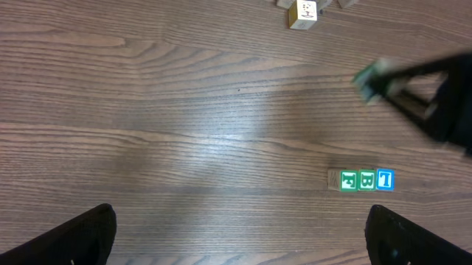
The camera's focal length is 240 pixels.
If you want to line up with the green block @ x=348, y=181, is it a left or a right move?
Looks like right.
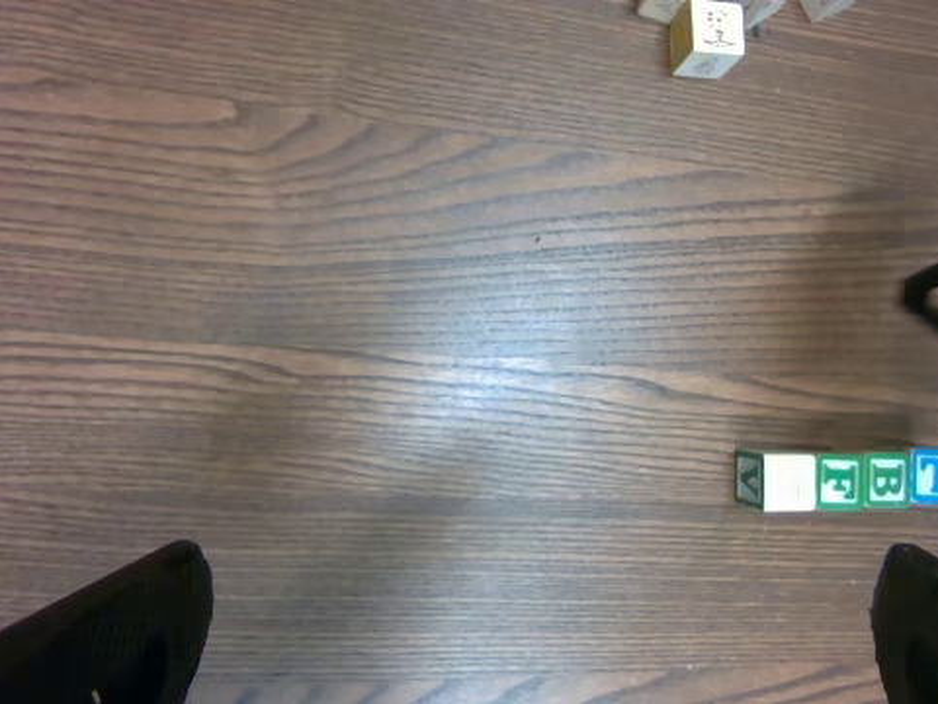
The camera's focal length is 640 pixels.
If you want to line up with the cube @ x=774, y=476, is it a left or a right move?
Looks like right.
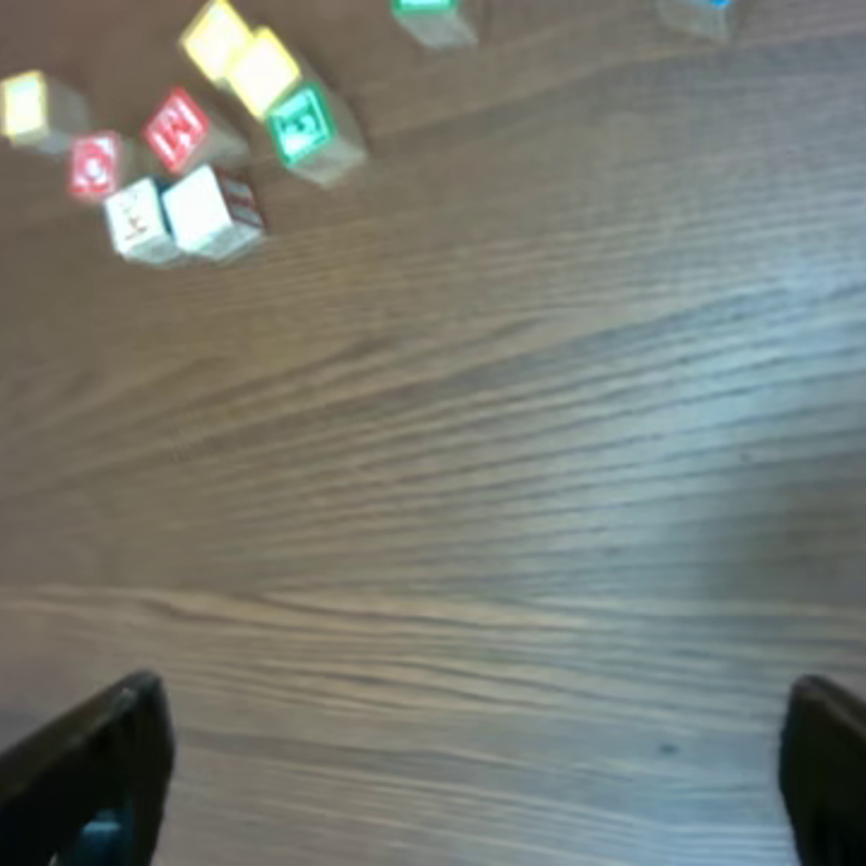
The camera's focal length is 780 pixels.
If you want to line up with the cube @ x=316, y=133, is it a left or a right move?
Looks like left.
